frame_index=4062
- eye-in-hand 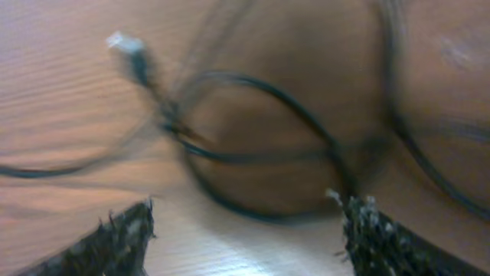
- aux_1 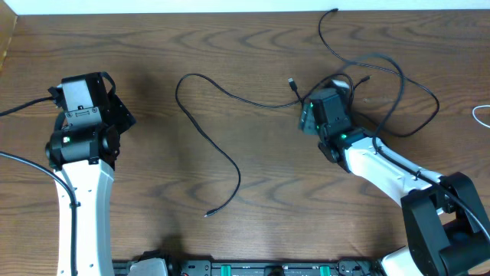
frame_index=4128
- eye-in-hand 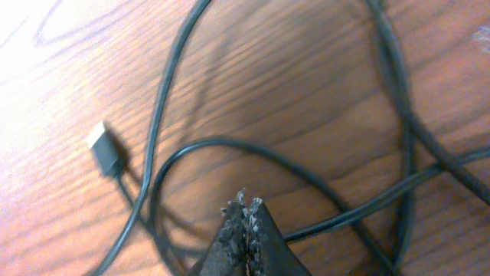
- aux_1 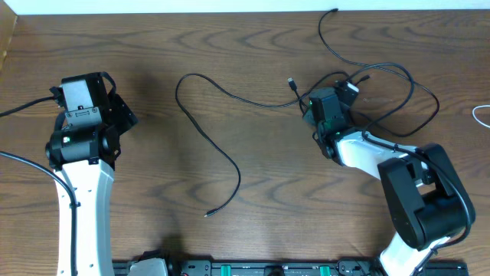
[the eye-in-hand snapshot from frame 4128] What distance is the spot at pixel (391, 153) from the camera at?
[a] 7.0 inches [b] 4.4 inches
b
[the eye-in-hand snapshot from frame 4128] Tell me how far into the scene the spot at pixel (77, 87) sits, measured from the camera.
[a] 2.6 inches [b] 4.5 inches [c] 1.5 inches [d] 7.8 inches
d
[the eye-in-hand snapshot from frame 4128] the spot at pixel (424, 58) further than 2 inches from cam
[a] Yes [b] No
a
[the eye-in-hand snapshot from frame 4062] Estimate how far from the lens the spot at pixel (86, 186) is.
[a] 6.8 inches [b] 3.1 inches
a
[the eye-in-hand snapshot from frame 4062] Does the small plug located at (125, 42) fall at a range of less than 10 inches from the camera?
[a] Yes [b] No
a
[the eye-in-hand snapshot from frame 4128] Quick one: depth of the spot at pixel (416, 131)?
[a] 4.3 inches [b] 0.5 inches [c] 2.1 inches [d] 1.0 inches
a
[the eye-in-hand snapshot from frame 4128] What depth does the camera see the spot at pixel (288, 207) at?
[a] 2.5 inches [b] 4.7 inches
b
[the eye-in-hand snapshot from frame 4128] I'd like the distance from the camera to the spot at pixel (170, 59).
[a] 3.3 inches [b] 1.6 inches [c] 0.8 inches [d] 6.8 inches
d
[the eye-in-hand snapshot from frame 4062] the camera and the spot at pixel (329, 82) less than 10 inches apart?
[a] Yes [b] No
a
